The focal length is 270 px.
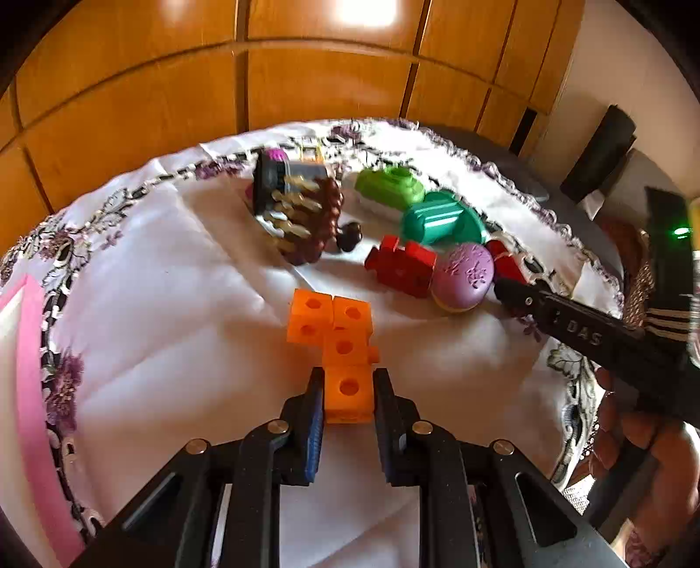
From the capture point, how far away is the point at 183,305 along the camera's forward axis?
0.490ft

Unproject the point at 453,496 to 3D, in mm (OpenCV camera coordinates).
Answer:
(24, 43, 46)

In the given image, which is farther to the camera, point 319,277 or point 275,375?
point 319,277

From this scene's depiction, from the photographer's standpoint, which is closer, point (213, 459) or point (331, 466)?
point (213, 459)

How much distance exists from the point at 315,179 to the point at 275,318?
0.09 meters

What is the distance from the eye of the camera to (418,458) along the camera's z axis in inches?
2.58

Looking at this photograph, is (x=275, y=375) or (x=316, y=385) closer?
(x=316, y=385)

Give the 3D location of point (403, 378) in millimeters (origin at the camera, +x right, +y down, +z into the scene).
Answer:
(31, 40, 144)

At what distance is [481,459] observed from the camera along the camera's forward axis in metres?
0.06

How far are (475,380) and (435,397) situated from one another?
0.03m

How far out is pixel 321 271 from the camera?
183mm

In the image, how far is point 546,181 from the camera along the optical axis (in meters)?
0.47

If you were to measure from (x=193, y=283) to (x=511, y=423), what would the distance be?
0.22 metres

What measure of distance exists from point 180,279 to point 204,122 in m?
0.34

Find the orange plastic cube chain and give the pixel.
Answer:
(339,345)

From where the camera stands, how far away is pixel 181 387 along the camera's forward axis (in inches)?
4.70

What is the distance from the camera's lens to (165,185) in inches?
9.02

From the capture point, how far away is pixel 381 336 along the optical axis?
0.16m
